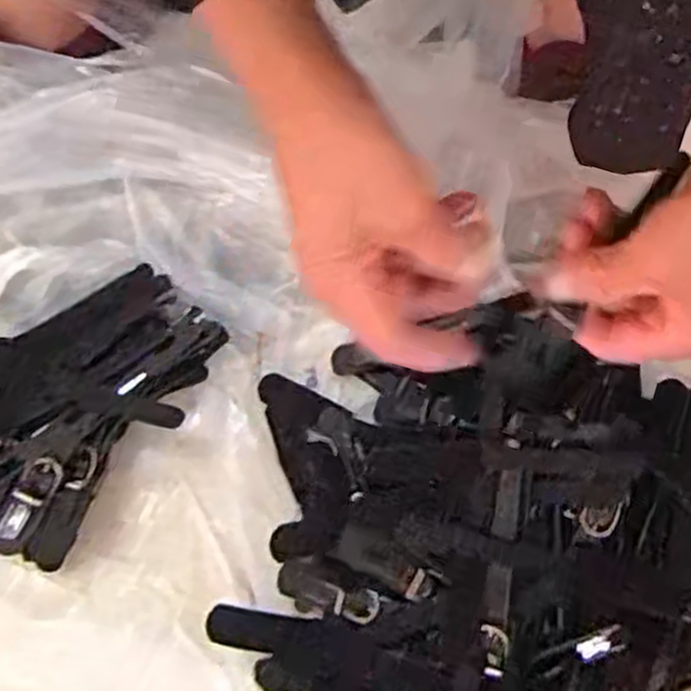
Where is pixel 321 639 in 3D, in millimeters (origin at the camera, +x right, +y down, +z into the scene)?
(-6, 136, 419)

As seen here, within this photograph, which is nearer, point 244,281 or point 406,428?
point 406,428

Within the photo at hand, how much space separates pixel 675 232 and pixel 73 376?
310 mm

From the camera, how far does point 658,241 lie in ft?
0.965

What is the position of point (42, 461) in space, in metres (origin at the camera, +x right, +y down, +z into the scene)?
(-0.140, 0.050, 0.431)

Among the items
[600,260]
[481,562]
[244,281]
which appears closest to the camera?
[600,260]

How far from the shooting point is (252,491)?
0.450m

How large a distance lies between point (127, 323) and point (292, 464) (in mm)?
116

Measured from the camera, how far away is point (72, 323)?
0.452m

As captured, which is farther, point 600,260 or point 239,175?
point 239,175

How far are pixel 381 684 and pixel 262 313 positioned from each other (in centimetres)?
19.5

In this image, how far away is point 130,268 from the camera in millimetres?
452

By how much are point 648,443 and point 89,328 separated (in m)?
0.295

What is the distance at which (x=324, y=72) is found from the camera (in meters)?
0.274

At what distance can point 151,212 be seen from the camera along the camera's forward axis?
44.3 centimetres

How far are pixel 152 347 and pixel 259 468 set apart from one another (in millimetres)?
87

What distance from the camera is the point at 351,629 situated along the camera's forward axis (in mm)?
414

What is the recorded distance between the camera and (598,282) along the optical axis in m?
0.315

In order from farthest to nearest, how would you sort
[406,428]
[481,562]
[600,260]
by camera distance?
[406,428] > [481,562] > [600,260]

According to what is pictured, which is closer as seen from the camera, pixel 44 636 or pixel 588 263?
pixel 588 263

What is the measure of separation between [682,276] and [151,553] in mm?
312

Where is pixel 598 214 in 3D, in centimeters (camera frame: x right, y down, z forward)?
(11.0, -5.6, 32.1)

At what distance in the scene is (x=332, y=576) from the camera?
42.4 cm
